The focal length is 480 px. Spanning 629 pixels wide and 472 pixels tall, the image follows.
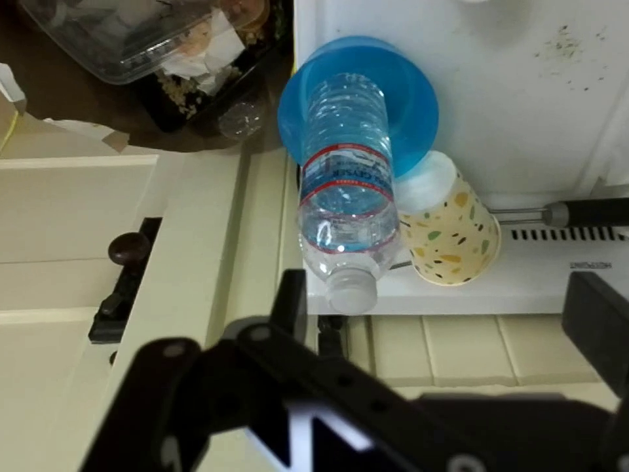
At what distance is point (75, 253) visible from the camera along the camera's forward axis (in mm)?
796

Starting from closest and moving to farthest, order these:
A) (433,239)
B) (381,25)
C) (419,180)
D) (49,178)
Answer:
1. (381,25)
2. (419,180)
3. (433,239)
4. (49,178)

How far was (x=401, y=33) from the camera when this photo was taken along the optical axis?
355 mm

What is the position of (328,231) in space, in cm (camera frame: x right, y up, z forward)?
(0.8, 0.2, 26.6)

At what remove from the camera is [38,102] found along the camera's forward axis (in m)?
0.496

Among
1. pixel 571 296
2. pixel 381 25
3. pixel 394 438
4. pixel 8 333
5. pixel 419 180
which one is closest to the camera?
pixel 394 438

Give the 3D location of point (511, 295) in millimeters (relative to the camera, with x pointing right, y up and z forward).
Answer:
(202, -62, 483)

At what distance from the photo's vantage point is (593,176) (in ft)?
1.488

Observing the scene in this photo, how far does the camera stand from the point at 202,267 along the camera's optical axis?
577 mm

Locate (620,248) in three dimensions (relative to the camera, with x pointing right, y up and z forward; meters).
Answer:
(0.331, -0.013, 0.502)

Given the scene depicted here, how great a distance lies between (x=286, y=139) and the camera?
1.372 ft

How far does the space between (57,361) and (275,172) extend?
1.283 ft

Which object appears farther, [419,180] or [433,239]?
[433,239]

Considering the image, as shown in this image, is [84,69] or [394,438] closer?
[394,438]

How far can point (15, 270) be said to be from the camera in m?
0.778

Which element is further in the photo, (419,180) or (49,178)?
(49,178)

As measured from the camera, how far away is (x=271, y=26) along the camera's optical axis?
588mm

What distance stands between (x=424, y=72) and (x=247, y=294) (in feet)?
1.046

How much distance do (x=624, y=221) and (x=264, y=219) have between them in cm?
42.1

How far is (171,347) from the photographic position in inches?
4.25

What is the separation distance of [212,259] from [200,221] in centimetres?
7.4

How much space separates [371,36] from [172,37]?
32.7 cm
